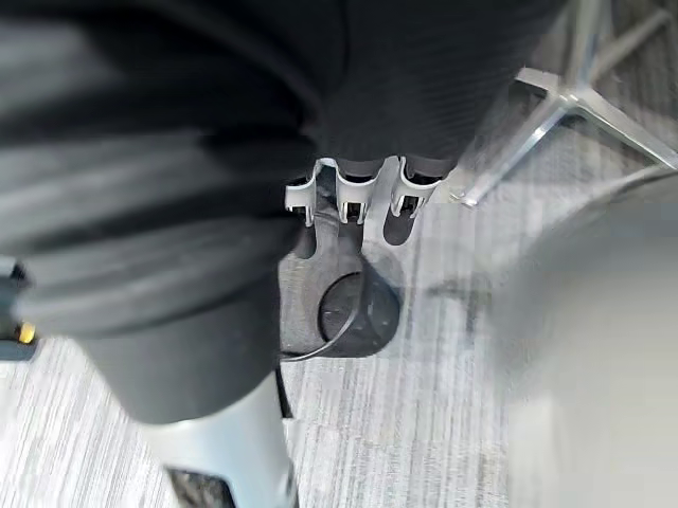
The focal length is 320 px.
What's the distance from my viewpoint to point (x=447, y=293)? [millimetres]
~579 mm
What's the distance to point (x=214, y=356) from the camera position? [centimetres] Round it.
~6 cm
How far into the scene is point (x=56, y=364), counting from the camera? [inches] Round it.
~45 in
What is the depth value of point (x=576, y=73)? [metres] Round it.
~0.47 m
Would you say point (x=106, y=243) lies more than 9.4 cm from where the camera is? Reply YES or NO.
NO
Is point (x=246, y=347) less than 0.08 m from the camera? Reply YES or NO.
YES
